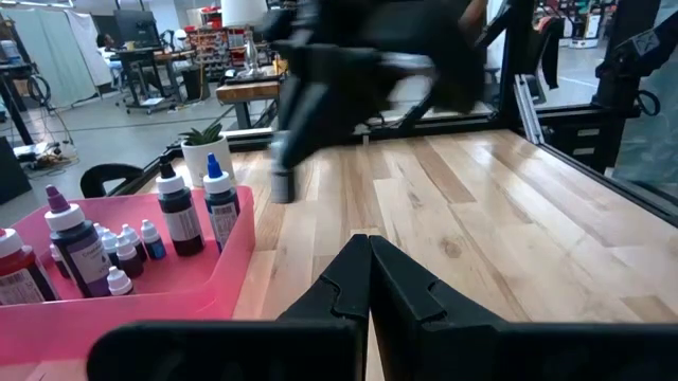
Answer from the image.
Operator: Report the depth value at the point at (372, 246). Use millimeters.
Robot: ~94 millimeters
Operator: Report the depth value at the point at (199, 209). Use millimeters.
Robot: ~427 millimeters
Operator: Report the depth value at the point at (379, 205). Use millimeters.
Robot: ~497 millimeters
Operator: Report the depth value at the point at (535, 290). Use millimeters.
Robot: ~321 millimeters
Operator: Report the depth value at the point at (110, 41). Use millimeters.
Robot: ~4005 millimeters
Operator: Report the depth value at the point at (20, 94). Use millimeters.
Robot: ~3426 millimeters
